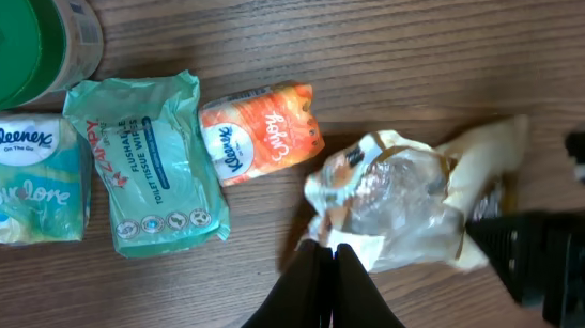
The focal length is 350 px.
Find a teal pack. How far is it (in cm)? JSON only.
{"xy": [132, 114], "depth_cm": 19.5}
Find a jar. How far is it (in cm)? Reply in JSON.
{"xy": [42, 27], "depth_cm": 13.4}
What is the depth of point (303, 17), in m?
0.24
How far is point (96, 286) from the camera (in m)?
0.24
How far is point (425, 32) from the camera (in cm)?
26.9
